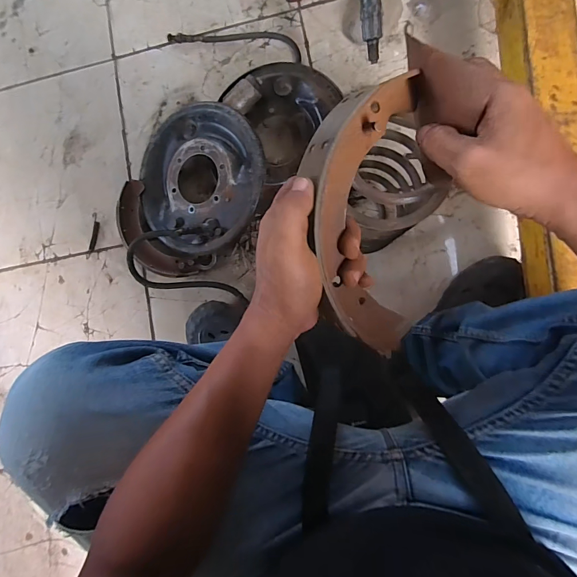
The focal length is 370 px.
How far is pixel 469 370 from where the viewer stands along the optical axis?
0.52 metres

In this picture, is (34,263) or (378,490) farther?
(34,263)

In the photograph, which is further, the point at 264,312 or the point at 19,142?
the point at 19,142

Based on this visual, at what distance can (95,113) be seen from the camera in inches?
28.77

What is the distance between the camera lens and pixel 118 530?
0.27 metres

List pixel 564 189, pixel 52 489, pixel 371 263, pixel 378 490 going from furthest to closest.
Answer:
pixel 371 263, pixel 378 490, pixel 52 489, pixel 564 189

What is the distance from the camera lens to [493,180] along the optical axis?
24.5 cm

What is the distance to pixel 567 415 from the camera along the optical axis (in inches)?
12.96

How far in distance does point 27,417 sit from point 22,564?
0.71 meters

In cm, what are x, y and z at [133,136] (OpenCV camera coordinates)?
(-32.6, -31.9, 72.4)

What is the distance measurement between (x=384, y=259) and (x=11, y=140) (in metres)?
0.83

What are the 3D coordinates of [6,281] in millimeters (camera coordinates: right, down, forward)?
(-591, -17, 740)

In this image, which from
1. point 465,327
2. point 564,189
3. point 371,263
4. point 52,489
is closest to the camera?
point 564,189

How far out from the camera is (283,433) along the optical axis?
1.258 feet

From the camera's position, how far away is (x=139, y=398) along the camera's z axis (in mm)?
317

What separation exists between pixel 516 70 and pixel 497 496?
55.8cm

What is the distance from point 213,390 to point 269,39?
2.353 ft

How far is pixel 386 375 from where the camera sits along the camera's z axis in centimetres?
66.8

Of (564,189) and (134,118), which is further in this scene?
(134,118)

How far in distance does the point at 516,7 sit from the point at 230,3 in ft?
1.69

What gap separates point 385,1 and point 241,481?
78.5 centimetres

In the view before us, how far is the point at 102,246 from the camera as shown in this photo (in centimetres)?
73.4

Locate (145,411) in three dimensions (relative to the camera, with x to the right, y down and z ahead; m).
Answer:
(-0.121, 0.101, 0.316)
